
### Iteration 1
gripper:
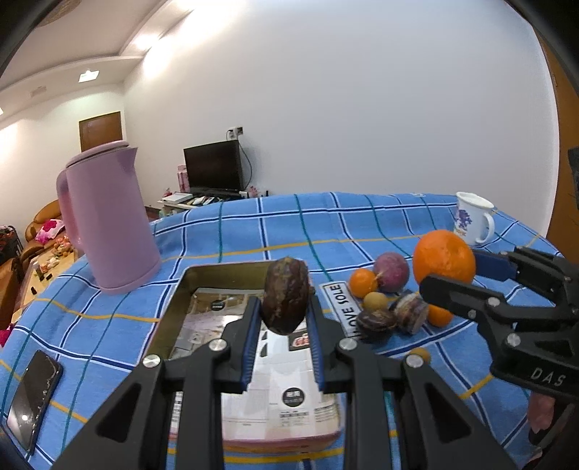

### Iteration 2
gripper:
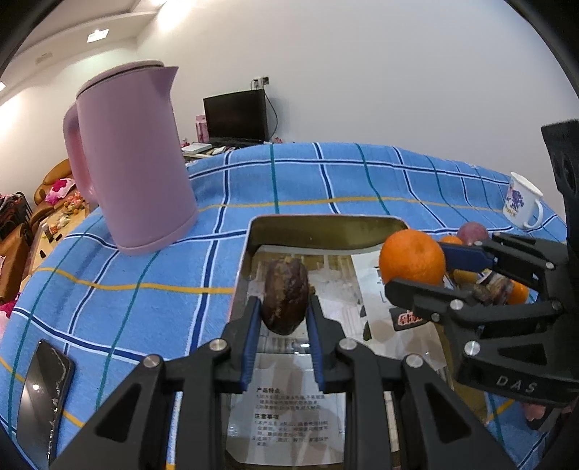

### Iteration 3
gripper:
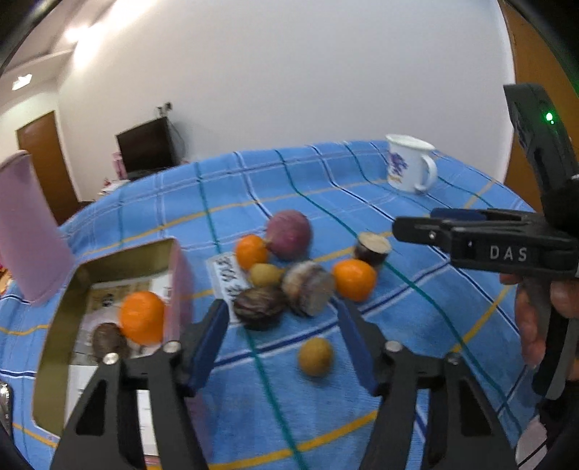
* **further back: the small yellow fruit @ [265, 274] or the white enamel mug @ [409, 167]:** The white enamel mug
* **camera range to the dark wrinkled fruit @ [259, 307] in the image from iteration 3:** 16 cm
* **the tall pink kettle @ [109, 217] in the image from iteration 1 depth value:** 25 cm
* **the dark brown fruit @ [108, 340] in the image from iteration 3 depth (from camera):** 13 cm
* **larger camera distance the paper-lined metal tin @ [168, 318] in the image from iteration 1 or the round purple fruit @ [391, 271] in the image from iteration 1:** The round purple fruit
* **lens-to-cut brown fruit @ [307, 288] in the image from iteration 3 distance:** 16 cm
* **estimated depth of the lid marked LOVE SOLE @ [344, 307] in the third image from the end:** 25 cm
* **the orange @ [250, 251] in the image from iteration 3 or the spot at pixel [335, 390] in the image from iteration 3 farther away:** The orange @ [250, 251] in the image from iteration 3
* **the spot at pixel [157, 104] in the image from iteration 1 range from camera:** 213 cm
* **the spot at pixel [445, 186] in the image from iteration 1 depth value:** 105 cm
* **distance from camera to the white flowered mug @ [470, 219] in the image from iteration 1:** 33 cm
